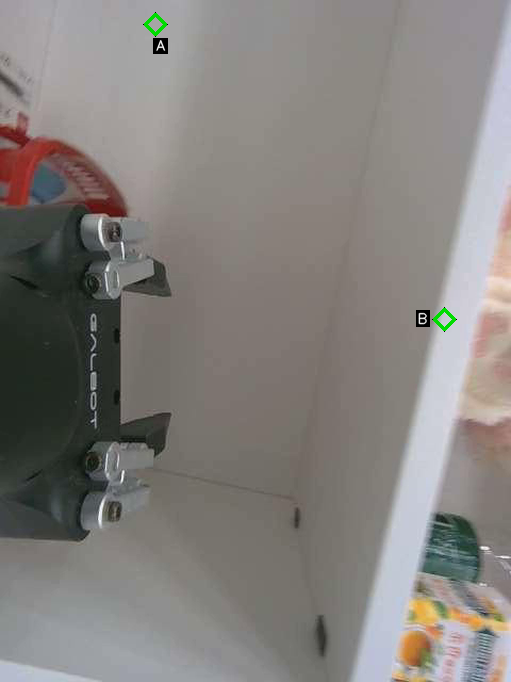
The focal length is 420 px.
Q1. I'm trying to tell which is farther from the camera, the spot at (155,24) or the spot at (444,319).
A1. the spot at (155,24)

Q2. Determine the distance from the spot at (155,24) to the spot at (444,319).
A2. 43.8 cm

